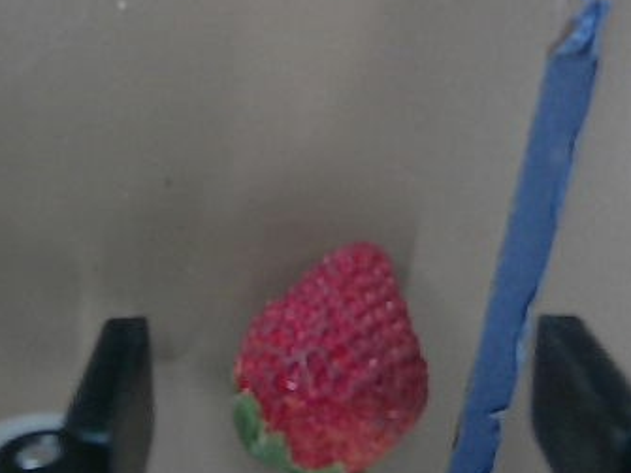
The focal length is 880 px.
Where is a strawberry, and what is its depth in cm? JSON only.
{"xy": [328, 368], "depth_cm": 13.8}
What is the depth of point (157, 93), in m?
0.142
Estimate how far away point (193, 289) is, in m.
0.156
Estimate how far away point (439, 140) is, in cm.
15.3
